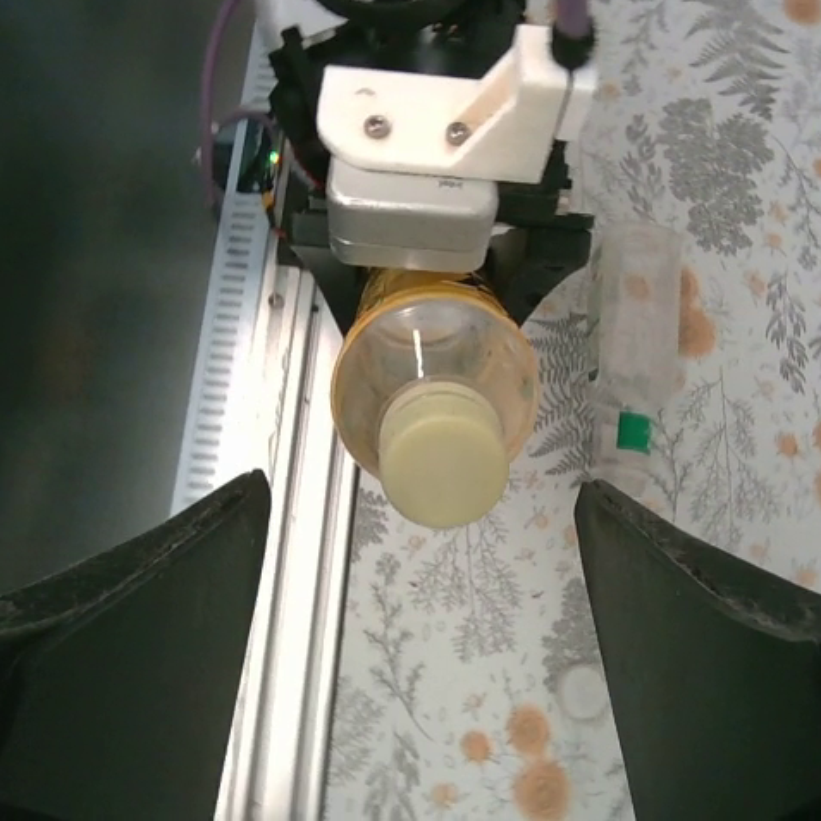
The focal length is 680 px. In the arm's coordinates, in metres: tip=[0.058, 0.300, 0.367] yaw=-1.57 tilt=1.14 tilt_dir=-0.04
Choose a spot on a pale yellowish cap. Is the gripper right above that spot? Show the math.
Pale yellowish cap: at (443, 446)
Spot straight below the gripper: (417, 500)
Gap right in the image ≈ 0.005 m
Gap up in the image ≈ 0.012 m
Image right, in the arm's axes = (cos(yaw), sin(yaw)) = (cos(-1.57), sin(-1.57)) = (0.001, -1.000)
Image up, in the arm's axes = (-sin(yaw), cos(yaw)) = (1.000, 0.001)
Move = gap right × image right + gap up × image up = 0.005 × (0.001, -1.000) + 0.012 × (1.000, 0.001) = (0.012, -0.005) m
Goal = tip + move = (0.058, 0.300) + (0.012, -0.005) = (0.070, 0.295) m
Distance to move = √(0.012² + (-0.005)²) = 0.013 m
Lined up (within 0.02 m)? 0.013 < 0.02, so yes
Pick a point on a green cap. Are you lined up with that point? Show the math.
Green cap: at (632, 434)
Spot straight below the gripper: (417, 500)
Gap right in the image ≈ 0.172 m
Gap up in the image ≈ 0.086 m
Image right, in the arm's axes = (cos(yaw), sin(yaw)) = (cos(-1.57), sin(-1.57)) = (0.001, -1.000)
Image up, in the arm's axes = (-sin(yaw), cos(yaw)) = (1.000, 0.001)
Move = gap right × image right + gap up × image up = 0.172 × (0.001, -1.000) + 0.086 × (1.000, 0.001) = (0.086, -0.172) m
Goal = tip + move = (0.058, 0.300) + (0.086, -0.172) = (0.144, 0.128) m
Distance to move = √(0.086² + (-0.172)²) = 0.192 m
Lined up (within 0.02 m)? 0.192 ≥ 0.02, so no
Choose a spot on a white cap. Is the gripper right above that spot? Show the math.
White cap: at (582, 692)
Spot straight below the gripper: (417, 500)
Gap right in the image ≈ 0.146 m
Gap up in the image ≈ -0.091 m
Image right, in the arm's axes = (cos(yaw), sin(yaw)) = (cos(-1.57), sin(-1.57)) = (0.001, -1.000)
Image up, in the arm's axes = (-sin(yaw), cos(yaw)) = (1.000, 0.001)
Move = gap right × image right + gap up × image up = 0.146 × (0.001, -1.000) + (-0.091) × (1.000, 0.001) = (-0.091, -0.146) m
Goal = tip + move = (0.058, 0.300) + (-0.091, -0.146) = (-0.033, 0.154) m
Distance to move = √((-0.091)² + (-0.146)²) = 0.172 m
Lined up (within 0.02 m)? 0.172 ≥ 0.02, so no
